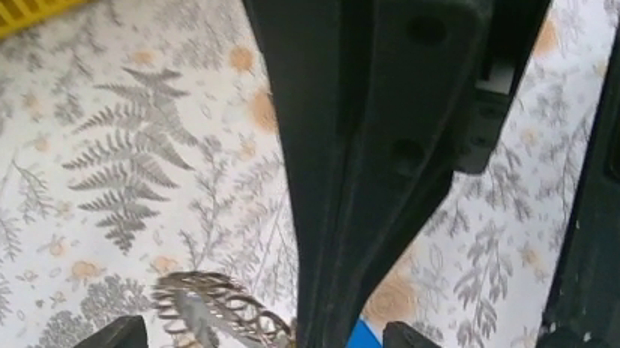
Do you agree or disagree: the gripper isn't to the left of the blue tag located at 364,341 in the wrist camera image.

disagree

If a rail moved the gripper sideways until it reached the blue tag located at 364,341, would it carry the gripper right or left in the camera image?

right

